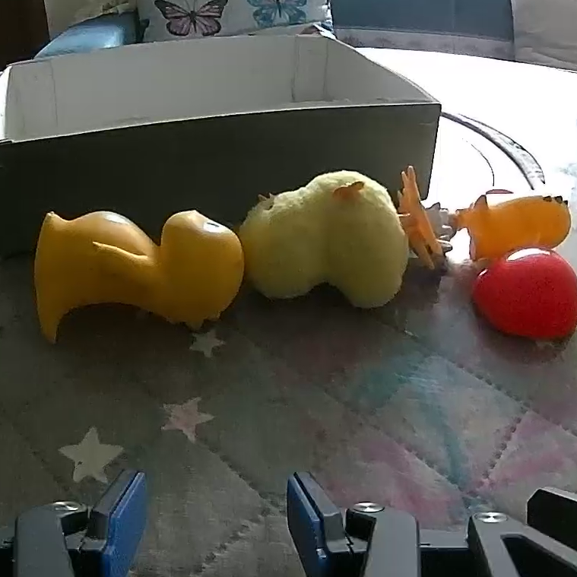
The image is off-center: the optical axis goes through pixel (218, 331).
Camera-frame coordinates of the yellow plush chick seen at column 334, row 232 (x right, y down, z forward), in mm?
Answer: 51, -51, 244
